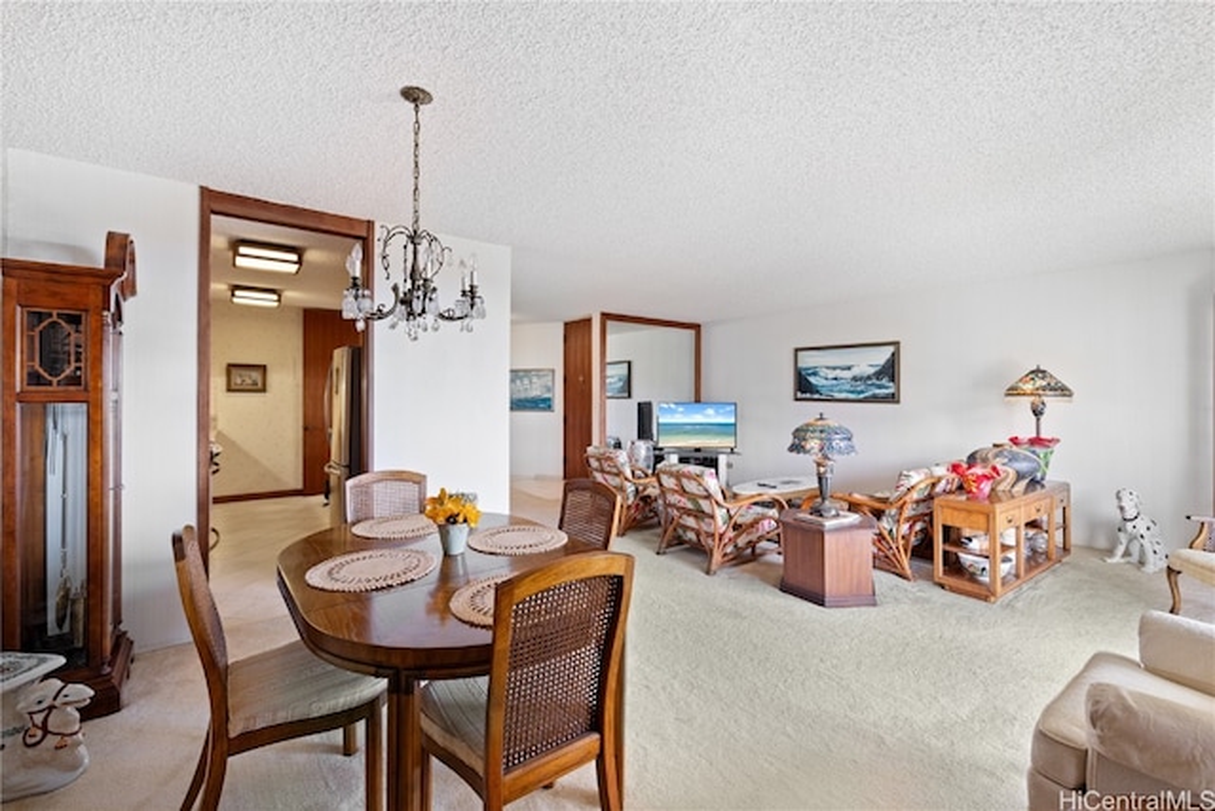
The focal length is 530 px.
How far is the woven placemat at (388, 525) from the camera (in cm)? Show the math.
Edges: (350, 529), (436, 525)
Physical size: about 37.1 cm
Size in pixels = sqrt((436 - 350)^2 + (529 - 525)^2) = 86 px
Depth = focal length * physical size / size in pixels = 530 * 37.1 / 86 = 228.6 cm
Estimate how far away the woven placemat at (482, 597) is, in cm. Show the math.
Edges: (496, 574), (476, 627)
Physical size: about 15.8 cm
Size in pixels = sqrt((496 - 476)^2 + (627 - 574)^2) = 57 px
Depth = focal length * physical size / size in pixels = 530 * 15.8 / 57 = 146.9 cm
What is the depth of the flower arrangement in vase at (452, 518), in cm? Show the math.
Edges: (446, 489), (447, 556)
Physical size: about 24.4 cm
Size in pixels = sqrt((447 - 446)^2 + (556 - 489)^2) = 67 px
Depth = focal length * physical size / size in pixels = 530 * 24.4 / 67 = 193.0 cm
